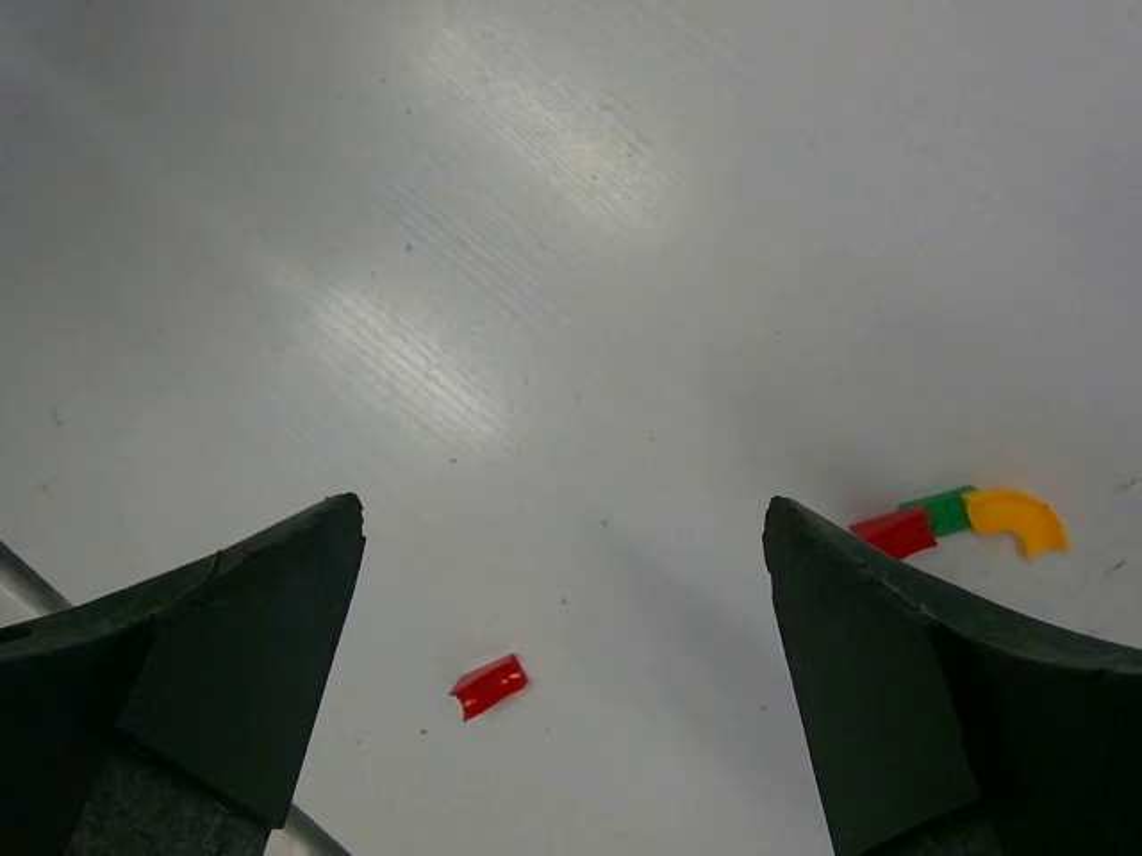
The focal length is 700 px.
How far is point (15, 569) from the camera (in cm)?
39.2
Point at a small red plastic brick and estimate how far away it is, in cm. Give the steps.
Pixel: (502, 678)
Opposite edges: (461, 700), (521, 667)
Apparent size = sqrt((521 - 461)^2 + (700 - 667)^2) = 68 px
Physical size ≈ 3.2 cm
Distance from the camera = focal length * physical size / apparent size = 700 * 3.2 / 68 = 32.9 cm
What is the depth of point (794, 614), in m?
0.127
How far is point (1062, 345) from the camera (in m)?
0.288
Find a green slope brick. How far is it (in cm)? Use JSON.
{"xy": [946, 507], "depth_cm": 29.6}
